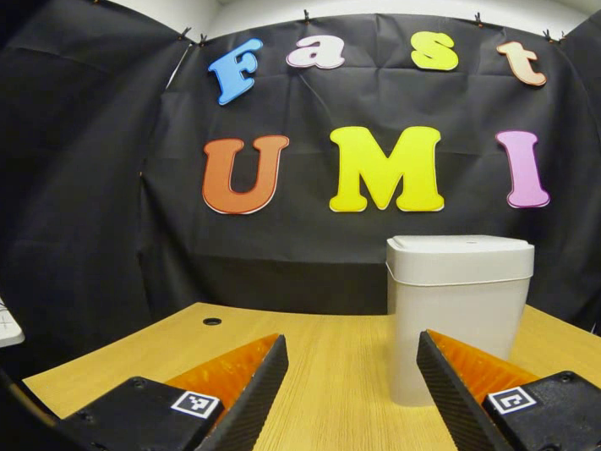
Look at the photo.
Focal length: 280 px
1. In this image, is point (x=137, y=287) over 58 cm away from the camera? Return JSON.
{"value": true}
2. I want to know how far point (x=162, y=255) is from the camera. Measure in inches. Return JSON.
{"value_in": 32.9}
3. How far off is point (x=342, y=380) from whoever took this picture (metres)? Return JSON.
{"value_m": 0.382}
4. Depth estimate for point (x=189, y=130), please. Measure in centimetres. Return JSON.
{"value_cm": 84.5}
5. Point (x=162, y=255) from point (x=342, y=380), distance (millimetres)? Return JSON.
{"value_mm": 722}
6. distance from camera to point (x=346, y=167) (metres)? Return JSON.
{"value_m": 0.726}
